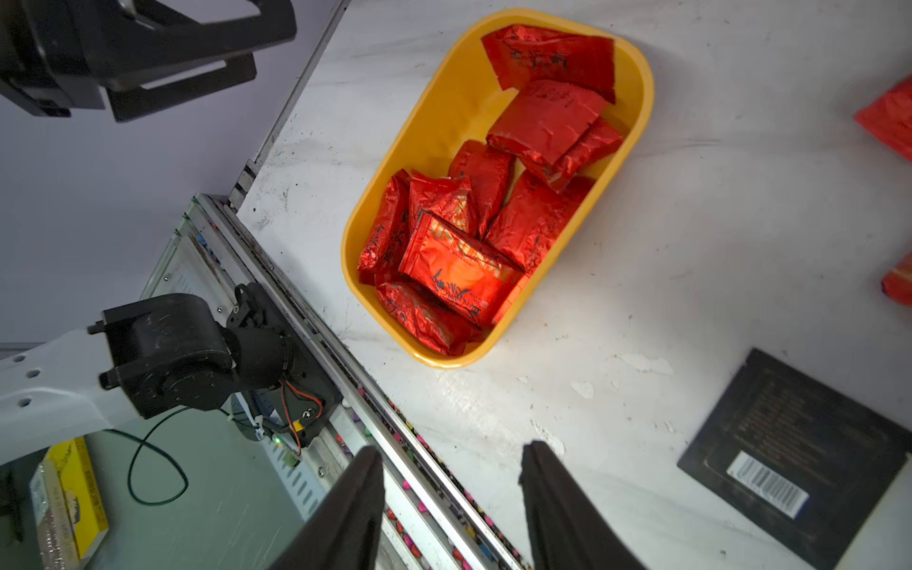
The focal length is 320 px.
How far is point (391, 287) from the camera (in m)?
0.262
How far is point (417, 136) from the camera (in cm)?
27.8
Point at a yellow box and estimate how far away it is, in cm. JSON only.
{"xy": [463, 101], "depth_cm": 29.1}
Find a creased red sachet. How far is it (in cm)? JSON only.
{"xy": [467, 274], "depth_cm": 25.7}
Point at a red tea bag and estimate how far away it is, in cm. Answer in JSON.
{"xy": [387, 238], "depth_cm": 27.1}
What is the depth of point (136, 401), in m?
0.239
